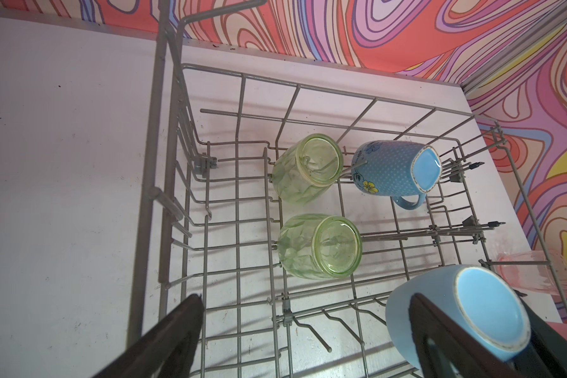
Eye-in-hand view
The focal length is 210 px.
Which way should the patterned blue mug at (x=399, y=172) be pushed to move it toward the middle of the photo, left or right? left
Suppose the patterned blue mug at (x=399, y=172) were placed in the plain light-blue mug at (x=467, y=290)'s spot. Would it appear larger in the camera image than it does now? yes
Is 'go right' good advice for getting the gripper to the patterned blue mug at (x=399, y=172), judging by the camera view? yes
